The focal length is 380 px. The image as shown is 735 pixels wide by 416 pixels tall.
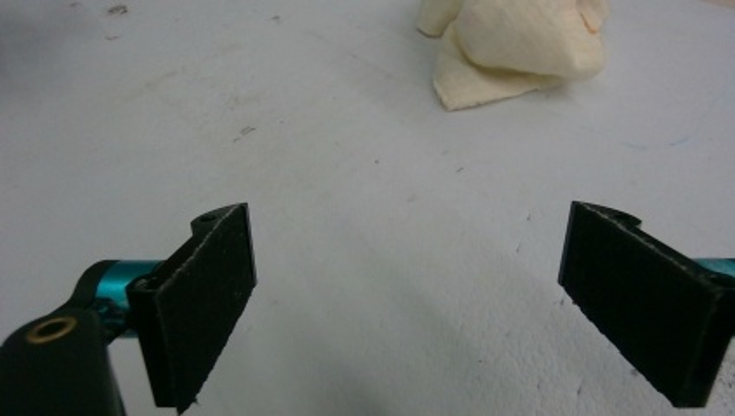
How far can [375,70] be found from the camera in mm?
260

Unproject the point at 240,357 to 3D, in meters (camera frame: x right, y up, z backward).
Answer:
(-0.048, -0.057, -0.142)

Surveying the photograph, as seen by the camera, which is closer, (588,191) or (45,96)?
(588,191)

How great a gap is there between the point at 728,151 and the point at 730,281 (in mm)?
192

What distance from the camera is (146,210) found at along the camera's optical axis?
0.627ft

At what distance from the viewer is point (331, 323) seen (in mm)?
149

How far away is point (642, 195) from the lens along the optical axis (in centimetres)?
18.1

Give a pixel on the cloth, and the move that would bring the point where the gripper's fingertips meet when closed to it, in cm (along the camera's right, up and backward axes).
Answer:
[520,44], offset (7.6, 9.7, -9.4)

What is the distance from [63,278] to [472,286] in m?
0.181

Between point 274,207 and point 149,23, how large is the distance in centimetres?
25.4

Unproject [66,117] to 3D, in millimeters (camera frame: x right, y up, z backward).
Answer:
(-198, 60, -246)

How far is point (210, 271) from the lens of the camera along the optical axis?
0.078m

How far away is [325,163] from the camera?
8.08 inches

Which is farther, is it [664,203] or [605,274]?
[664,203]

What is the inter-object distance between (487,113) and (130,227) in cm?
20.4

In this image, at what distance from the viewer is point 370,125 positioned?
0.731 feet

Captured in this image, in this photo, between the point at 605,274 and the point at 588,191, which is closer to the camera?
the point at 605,274

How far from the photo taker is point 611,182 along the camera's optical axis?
186 millimetres
